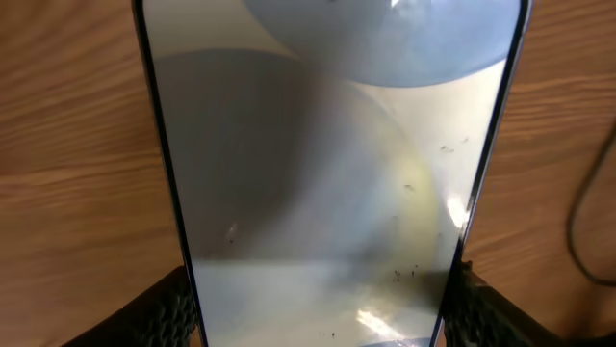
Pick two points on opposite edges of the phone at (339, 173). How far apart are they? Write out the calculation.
Real size ≈ 7.6 cm
Opposite edges: (167, 173), (485, 173)
Size in pixels = 485 - 167 = 318 px
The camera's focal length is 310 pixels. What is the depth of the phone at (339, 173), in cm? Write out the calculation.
Distance from the camera = focal length · real size / size in pixels = 310 · 7.6 / 318 = 7.4 cm
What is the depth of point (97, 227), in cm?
28.0
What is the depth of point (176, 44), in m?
0.06
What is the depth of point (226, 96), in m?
0.07
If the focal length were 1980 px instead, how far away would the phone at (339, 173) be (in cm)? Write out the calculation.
Distance from the camera = focal length · real size / size in pixels = 1980 · 7.6 / 318 = 47.3 cm
